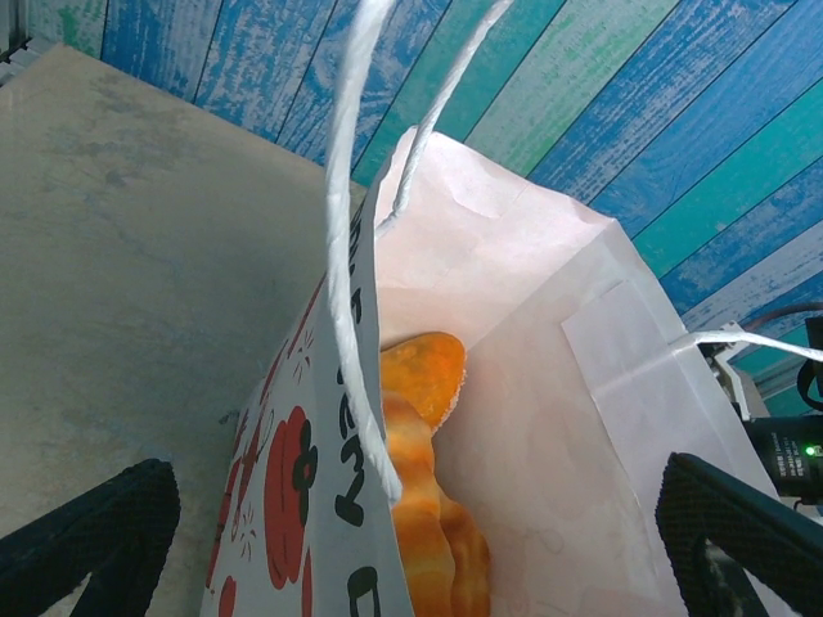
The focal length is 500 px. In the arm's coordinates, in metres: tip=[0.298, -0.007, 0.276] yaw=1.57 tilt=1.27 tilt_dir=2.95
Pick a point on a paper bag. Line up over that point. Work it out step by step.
Paper bag: pixel (558, 437)
Spot straight below the gripper: (370, 517)
Error right in the image: about 0.123 m
Error up in the image: about 0.077 m
Image right, in the arm's axes = (cos(yaw), sin(yaw)) = (cos(1.57), sin(1.57)) = (0.001, 1.000)
Image up, in the arm's axes = (-sin(yaw), cos(yaw)) = (-1.000, 0.001)
Move = error right * image right + error up * image up = 0.123 * (0.001, 1.000) + 0.077 * (-1.000, 0.001) = (-0.077, 0.123) m
New position = tip + move = (0.298, -0.007) + (-0.077, 0.123) = (0.221, 0.116) m
Distance to move = sqrt((-0.077)^2 + 0.123^2) = 0.145 m
Lined up to begin with (within 0.02 m)? 0.145 >= 0.02, so no
